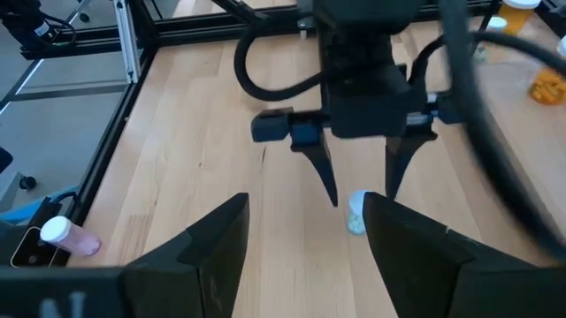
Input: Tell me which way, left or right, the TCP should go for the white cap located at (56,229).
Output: left
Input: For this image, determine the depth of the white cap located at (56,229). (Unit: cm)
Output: 29.5 cm
